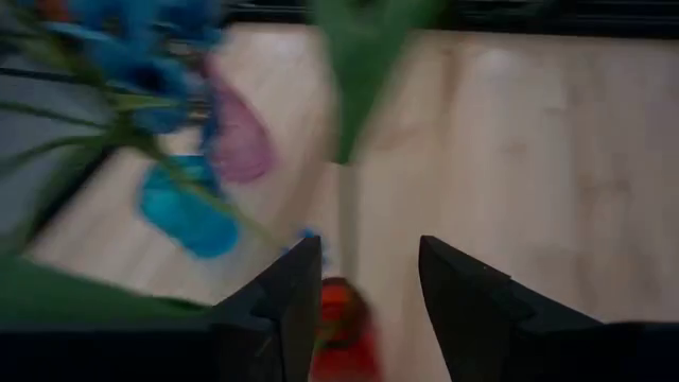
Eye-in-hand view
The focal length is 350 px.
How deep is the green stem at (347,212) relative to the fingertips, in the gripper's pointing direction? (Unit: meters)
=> 0.220
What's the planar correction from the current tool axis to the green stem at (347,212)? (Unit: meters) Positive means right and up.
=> [-0.005, -0.079]
